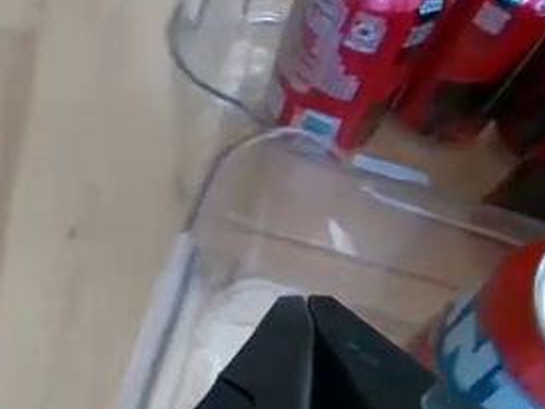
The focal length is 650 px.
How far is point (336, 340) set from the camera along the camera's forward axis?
85 millimetres

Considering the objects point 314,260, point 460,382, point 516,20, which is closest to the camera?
point 460,382

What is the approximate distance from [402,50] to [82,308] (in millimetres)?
185

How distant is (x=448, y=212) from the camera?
1.192 feet

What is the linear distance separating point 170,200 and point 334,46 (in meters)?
0.114

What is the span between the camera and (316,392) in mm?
86

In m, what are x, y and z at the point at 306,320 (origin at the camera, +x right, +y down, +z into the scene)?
(0.005, 0.016, 0.092)

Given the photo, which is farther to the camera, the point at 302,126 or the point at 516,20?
the point at 302,126

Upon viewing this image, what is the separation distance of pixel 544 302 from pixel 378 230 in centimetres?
15.1

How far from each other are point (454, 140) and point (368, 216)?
7.5cm

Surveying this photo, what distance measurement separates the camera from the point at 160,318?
306 mm

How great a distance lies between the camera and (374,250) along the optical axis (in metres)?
0.344

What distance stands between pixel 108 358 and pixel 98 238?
0.060 metres

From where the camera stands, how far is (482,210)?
362 millimetres

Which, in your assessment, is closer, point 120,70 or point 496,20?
point 496,20

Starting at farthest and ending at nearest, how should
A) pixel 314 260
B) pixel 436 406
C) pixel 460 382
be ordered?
1. pixel 314 260
2. pixel 460 382
3. pixel 436 406

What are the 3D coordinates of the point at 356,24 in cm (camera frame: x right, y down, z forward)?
(3.5, -7.4, 27.4)

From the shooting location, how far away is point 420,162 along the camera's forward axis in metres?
0.376

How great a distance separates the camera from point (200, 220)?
334 mm

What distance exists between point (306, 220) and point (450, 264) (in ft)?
0.262

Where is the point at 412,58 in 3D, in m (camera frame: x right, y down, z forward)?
(0.063, -0.066, 0.300)

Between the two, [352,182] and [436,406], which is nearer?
[436,406]

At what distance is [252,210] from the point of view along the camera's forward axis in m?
0.342
